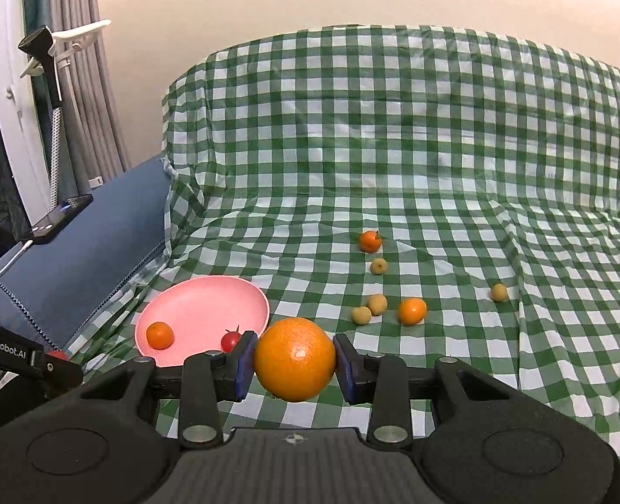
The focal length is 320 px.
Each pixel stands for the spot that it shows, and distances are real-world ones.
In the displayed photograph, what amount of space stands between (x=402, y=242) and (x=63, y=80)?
3.248 feet

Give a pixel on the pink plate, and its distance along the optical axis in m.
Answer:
(209, 303), 0.475 m

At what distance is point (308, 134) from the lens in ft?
2.32

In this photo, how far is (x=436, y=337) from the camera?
1.278 ft

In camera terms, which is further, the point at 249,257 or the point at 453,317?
the point at 249,257

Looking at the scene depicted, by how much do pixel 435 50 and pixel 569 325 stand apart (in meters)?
0.63

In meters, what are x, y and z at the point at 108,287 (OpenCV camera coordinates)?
(-0.334, 0.055, 0.462)

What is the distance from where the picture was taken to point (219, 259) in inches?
22.71

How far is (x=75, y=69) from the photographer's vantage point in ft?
2.33

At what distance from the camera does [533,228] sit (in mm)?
574

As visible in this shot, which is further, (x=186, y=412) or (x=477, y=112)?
(x=477, y=112)

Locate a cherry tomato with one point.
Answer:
(230, 340)

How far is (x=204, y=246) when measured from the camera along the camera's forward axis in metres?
0.61

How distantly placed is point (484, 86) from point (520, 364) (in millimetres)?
615

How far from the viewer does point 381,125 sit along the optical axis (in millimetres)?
684

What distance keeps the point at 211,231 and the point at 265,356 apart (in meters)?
0.58

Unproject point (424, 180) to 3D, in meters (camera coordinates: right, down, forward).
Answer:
(0.262, -0.165, 0.702)

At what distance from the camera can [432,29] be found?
600 millimetres
